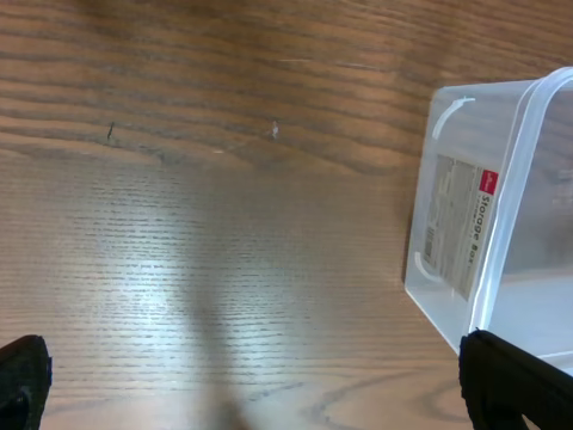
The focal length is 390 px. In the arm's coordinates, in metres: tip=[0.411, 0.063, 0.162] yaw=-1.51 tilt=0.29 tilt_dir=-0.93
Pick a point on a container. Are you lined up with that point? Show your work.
Container: pixel (525, 268)
Where the gripper would land: (204, 191)
Error right in the image ≈ 0.284 m
Error up in the image ≈ -0.084 m
Image right, in the arm's axes = (cos(yaw), sin(yaw)) = (cos(-1.51), sin(-1.51)) = (0.061, -0.998)
Image up, in the arm's axes = (-sin(yaw), cos(yaw)) = (0.998, 0.061)
Move = error right × image right + error up × image up = 0.284 × (0.061, -0.998) + (-0.084) × (0.998, 0.061) = (-0.067, -0.289) m
New position = tip + move = (0.411, 0.063) + (-0.067, -0.289) = (0.344, -0.226) m
Length of the move = √((-0.067)² + (-0.289)²) = 0.297 m
Lined up (within 0.02 m)? 0.297 ≥ 0.02, so no
